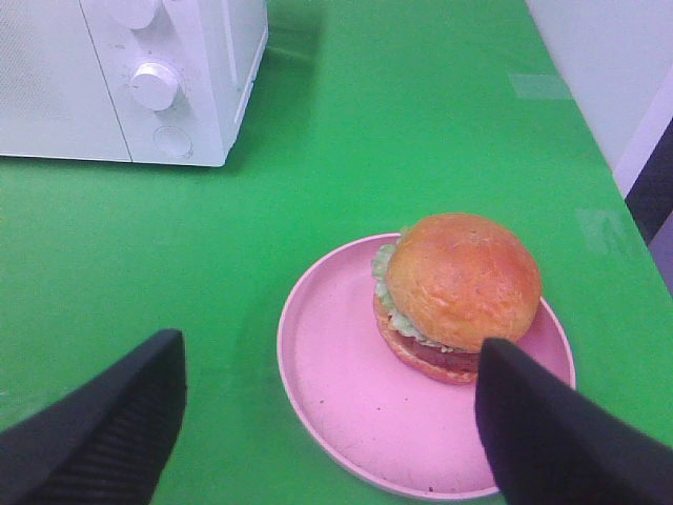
Q1. Pick the nearer of the spot at pixel (620, 483) and the spot at pixel (294, 437).
Options: the spot at pixel (620, 483) | the spot at pixel (294, 437)
A1. the spot at pixel (620, 483)

Q2. Check whether the spot at pixel (302, 45) lies at a greater depth than the spot at pixel (434, 192).
Options: Yes | No
A2. Yes

Q3. For the log: distance between the spot at pixel (49, 450) and the spot at pixel (302, 45)?
Options: 700 mm | 1029 mm | 476 mm | 1513 mm
A3. 700 mm

Q4. Would the spot at pixel (49, 450) be farther from the viewpoint than the spot at pixel (98, 253)?
Options: No | Yes
A4. No

